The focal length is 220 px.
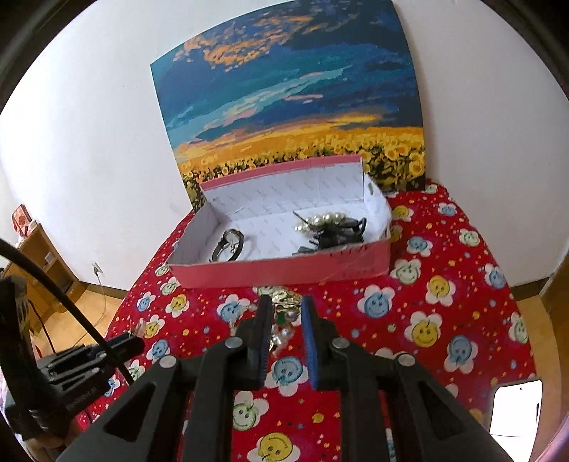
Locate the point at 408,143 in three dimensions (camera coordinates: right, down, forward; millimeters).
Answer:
(211, -176, 303)

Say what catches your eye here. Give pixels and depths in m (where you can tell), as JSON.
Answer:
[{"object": "box", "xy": [285, 270], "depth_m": 0.232}, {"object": "green stone", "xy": [283, 320]}]

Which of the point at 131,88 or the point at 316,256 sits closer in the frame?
the point at 316,256

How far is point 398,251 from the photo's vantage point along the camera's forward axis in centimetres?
24.6

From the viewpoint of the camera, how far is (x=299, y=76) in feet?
0.919

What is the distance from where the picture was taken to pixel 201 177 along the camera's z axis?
42.7 cm

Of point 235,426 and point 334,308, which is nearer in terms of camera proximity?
point 235,426

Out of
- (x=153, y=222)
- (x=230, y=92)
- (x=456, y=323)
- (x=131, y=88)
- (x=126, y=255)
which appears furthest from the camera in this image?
(x=126, y=255)

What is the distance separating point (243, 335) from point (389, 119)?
374mm

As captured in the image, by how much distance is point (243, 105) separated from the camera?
0.326 metres

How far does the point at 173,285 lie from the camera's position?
0.982 feet

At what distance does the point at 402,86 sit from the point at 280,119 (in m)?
0.221

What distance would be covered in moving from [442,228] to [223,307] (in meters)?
0.316

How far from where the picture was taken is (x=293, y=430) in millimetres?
127

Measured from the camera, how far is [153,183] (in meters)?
0.509

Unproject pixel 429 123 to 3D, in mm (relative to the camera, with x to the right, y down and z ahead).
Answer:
(274, -234, 301)

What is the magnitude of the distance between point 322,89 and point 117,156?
590mm

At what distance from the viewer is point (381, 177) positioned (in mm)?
351
